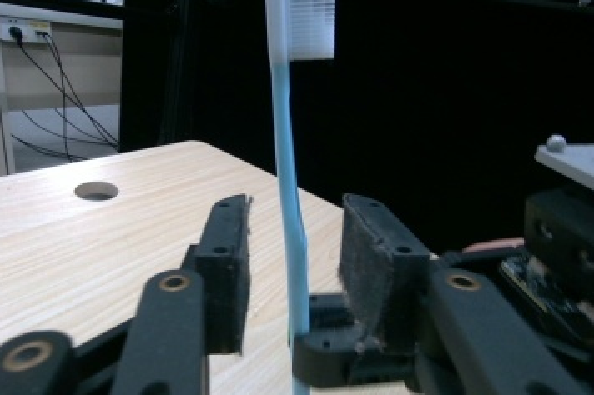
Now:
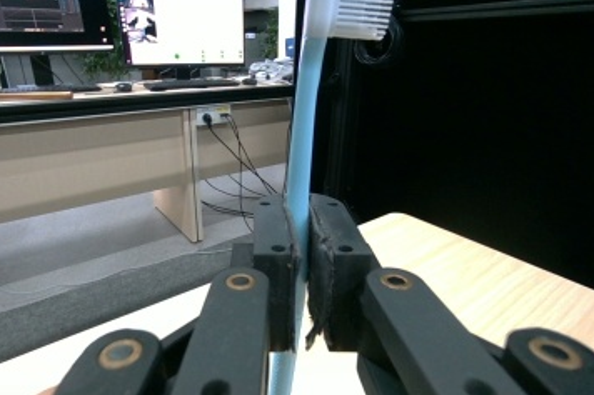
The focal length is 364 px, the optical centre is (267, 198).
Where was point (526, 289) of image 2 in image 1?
hidden
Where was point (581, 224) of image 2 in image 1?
[368, 171]
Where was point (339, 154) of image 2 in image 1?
[175, 95]
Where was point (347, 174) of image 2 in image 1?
[184, 118]
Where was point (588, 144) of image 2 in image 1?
[377, 101]
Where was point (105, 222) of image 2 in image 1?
out of view
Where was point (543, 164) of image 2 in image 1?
[346, 117]
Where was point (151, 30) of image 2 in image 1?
out of view
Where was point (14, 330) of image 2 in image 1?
out of view
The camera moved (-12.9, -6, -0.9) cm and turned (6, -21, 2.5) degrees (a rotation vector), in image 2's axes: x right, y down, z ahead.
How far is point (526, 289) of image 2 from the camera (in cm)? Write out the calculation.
Same point in image 1: hidden, so can't triangulate
Estimated depth ≈ 46.8 cm
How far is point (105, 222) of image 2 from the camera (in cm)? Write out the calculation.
Same point in image 1: out of view, so can't triangulate
Estimated depth ≈ 204.7 cm
